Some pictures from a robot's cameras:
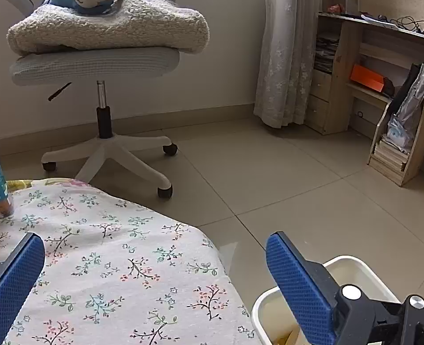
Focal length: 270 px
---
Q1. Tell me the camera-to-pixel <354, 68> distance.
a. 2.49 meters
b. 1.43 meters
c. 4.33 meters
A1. b

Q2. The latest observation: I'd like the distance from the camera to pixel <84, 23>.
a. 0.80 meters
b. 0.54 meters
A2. b

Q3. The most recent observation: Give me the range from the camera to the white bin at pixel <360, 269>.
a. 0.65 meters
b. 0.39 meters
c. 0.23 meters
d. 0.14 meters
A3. b

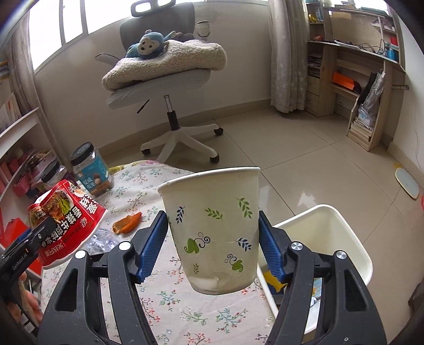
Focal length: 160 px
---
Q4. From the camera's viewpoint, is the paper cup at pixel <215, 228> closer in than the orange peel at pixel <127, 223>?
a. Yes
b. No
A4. a

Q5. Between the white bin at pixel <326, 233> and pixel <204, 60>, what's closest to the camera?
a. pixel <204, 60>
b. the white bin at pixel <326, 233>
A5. b

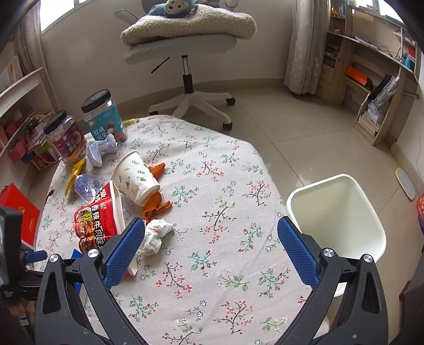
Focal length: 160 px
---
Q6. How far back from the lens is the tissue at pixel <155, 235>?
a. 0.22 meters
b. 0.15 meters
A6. a

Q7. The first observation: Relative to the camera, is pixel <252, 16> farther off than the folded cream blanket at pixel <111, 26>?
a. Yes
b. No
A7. a

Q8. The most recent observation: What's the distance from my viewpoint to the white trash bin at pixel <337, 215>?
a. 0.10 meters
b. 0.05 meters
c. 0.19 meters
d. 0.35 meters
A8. d

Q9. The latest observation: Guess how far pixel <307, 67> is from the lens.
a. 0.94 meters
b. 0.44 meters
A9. a

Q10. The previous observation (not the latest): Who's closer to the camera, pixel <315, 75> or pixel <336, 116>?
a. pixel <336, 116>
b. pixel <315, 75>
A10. b

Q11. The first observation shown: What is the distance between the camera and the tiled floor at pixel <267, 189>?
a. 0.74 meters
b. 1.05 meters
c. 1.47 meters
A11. b

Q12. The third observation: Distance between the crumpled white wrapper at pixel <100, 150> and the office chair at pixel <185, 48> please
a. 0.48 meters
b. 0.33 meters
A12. a

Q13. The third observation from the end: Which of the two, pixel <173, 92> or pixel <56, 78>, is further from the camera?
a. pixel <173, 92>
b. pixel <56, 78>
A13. a

